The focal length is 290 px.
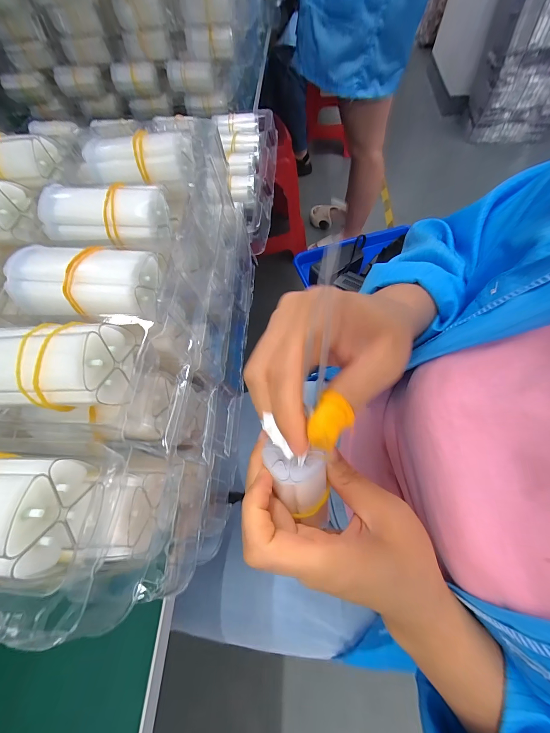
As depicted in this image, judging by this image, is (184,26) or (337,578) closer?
(337,578)

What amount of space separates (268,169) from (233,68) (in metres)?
0.19

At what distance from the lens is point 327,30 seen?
703mm

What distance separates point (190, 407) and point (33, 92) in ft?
2.09

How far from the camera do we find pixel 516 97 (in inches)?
64.04

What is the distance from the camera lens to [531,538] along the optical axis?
14.2 centimetres

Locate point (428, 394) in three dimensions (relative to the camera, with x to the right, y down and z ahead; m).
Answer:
(0.106, 0.019, 0.198)

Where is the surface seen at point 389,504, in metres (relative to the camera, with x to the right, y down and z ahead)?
(0.068, 0.081, 0.169)

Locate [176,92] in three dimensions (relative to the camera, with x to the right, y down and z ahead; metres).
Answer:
(-0.153, -0.425, 0.445)

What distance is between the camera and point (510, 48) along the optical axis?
5.160ft

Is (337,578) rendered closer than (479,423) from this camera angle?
Yes

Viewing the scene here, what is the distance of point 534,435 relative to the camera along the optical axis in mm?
150

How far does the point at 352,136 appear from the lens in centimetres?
86.2

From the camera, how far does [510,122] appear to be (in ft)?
5.54

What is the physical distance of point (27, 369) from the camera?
4.63 inches

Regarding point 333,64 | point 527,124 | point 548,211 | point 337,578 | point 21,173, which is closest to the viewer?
point 337,578

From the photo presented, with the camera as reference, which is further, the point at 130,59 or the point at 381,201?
the point at 381,201

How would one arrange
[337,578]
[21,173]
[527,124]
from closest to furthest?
[337,578], [21,173], [527,124]

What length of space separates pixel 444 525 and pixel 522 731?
91 millimetres

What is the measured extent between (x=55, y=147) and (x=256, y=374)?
0.754 ft

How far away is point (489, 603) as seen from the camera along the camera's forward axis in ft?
0.49

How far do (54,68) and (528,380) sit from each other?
2.393ft

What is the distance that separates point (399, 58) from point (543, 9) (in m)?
1.49
